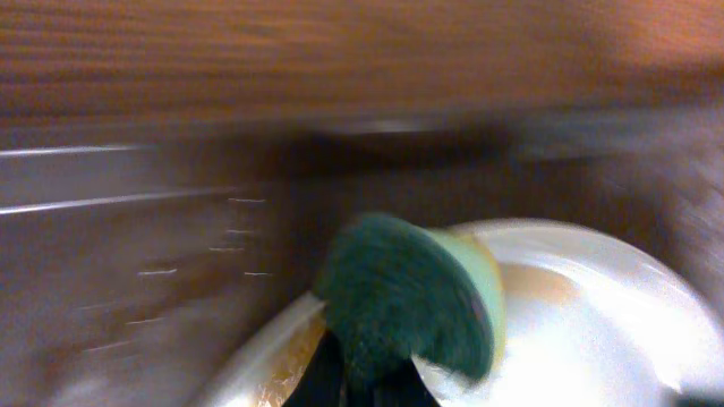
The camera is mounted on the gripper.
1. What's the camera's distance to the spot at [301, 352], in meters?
Approx. 0.096 meters.
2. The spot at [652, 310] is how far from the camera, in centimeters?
Approx. 12.6 centimeters.
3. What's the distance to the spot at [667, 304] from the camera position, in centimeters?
Approx. 12.7 centimeters.
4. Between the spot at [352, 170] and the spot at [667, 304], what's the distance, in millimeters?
Approx. 121 millimeters.
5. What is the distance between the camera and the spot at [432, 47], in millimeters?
Approx. 102 millimeters.
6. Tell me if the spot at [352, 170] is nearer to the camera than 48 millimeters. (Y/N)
N.
